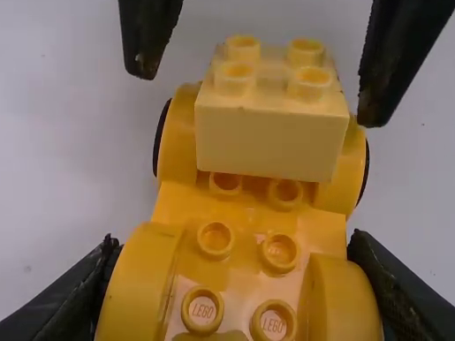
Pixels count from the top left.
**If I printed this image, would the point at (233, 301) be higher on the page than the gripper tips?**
no

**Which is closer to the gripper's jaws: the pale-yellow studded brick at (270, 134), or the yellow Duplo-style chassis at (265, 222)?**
the yellow Duplo-style chassis

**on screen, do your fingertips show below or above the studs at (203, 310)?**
above

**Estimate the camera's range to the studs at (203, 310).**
7.7 cm

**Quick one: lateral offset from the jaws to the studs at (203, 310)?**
left by 0.4 cm

